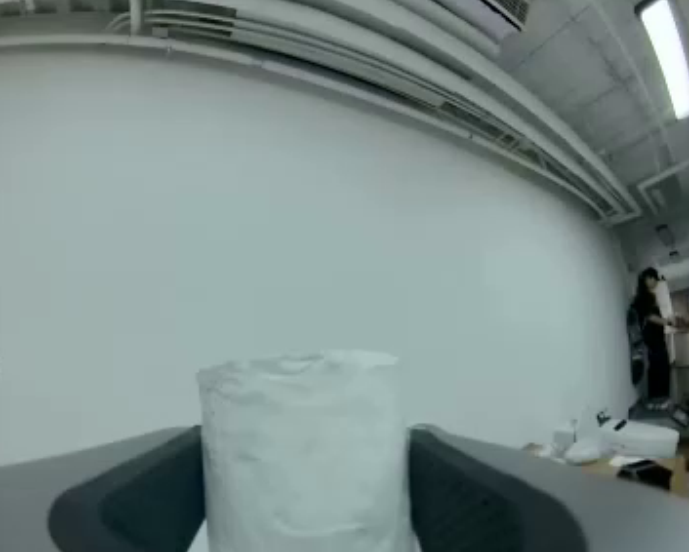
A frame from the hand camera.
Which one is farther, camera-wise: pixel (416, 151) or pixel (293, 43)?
pixel (416, 151)

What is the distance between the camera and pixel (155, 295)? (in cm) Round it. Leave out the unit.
82

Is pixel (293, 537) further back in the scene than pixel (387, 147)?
No.

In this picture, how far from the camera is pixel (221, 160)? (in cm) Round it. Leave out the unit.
104

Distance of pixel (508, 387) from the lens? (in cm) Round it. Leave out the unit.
145

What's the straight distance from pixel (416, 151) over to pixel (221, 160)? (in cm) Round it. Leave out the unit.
107

